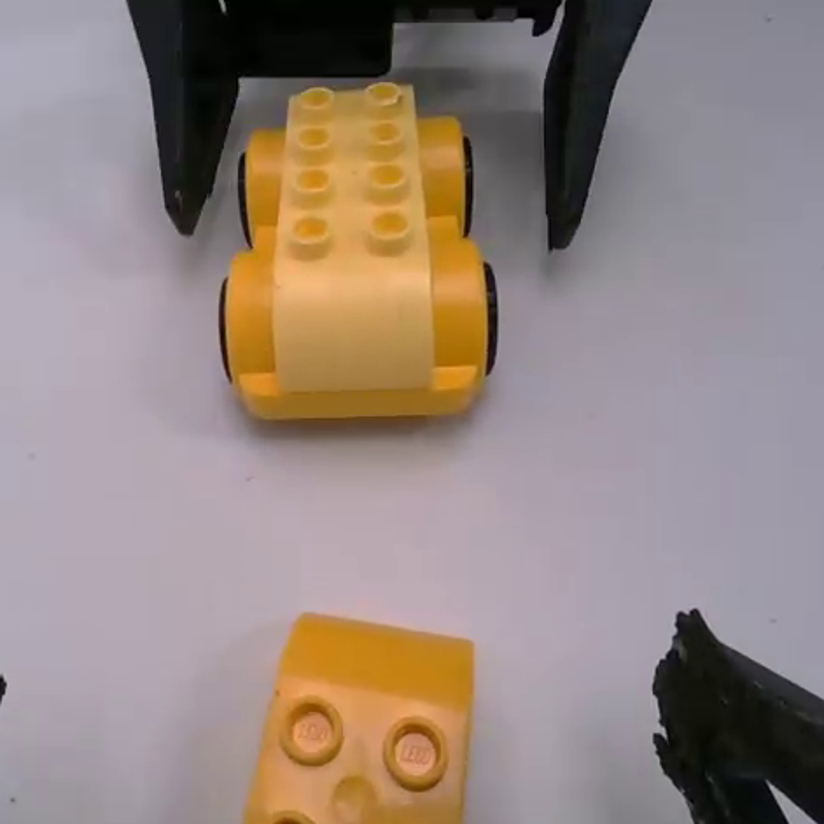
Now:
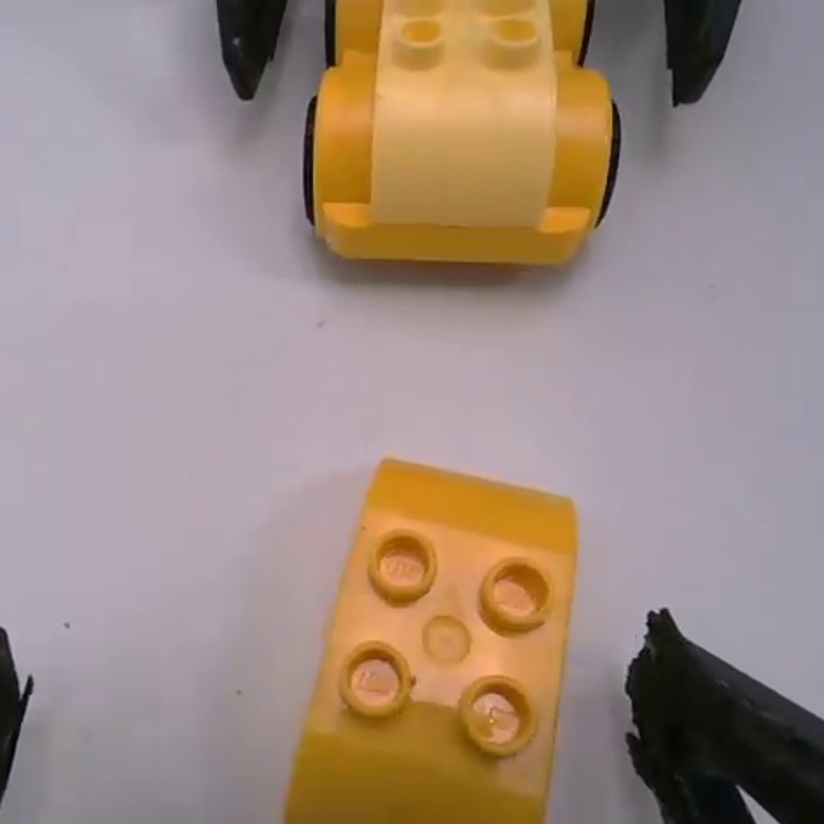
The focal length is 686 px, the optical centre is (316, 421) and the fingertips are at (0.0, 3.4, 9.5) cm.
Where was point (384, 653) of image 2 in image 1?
[296, 821]
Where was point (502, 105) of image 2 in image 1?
[384, 287]
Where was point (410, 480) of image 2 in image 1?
[321, 638]
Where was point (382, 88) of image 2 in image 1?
[279, 278]
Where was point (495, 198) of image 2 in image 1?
[388, 365]
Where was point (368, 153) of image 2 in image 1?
[270, 335]
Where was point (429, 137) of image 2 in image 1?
[323, 318]
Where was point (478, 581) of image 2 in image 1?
[381, 741]
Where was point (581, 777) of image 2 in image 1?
out of view
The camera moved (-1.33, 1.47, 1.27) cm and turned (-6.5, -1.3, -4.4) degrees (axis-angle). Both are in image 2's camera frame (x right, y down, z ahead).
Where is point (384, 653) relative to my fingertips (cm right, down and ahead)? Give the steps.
Same point in image 1: (296, 821)
Lens distortion: small
Corrected for the turn = (296, 821) rotated by (6.5, 1.3, 4.4) degrees = (286, 721)
Disparity in x = 286 - 384 = -98 px
Pixels from centre = 286 - 316 = -30 px
Depth = (focal length × move right - pixels from centre × move ahead) / disparity = (686 × (-1.33) - (-30) × 1.27) / (-98) = (-912.38 - (-38.1)) / (-98) = -874.28 / (-98) = 8.9 cm
Right of the camera = (x - centre x) × depth / focal length = (384 - 316) × 8.9 / 686 = 0.9 cm
Down from the camera = (y - centre y) × depth / focal length = (653 - 421) × 8.9 / 686 = 3.0 cm
Offset = (right, down, depth) - fingertips = (0.9, 3.0, 8.9) - (0.0, 3.4, 9.5) = (0.9, -0.4, -0.6) cm
Between the fingers? yes
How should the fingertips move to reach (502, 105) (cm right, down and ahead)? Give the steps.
Same point in image 1: (384, 287)
Lens distortion: small
Corrected for the turn = (384, 287) rotated by (6.5, 1.3, 4.4) degrees = (415, 210)
Disparity in y = 210 - 105 = 105 px
Pixels from centre = 210 - 421 = -211 px
Depth = (focal length × move down - pixels from centre × move ahead) / disparity = (686 × 1.47 - (-211) × 1.27) / 105 = (1008.42 - (-267.97)) / 105 = 1276.39 / 105 = 12.2 cm
Right of the camera = (x - centre x) × depth / focal length = (502 - 316) × 12.2 / 686 = 3.3 cm
Down from the camera = (y - centre y) × depth / focal length = (105 - 421) × 12.2 / 686 = -5.6 cm
Offset = (right, down, depth) - fingertips = (3.3, -5.6, 12.2) - (0.0, 3.4, 9.5) = (3.3, -9.0, 2.7) cm
Between the fingers? no
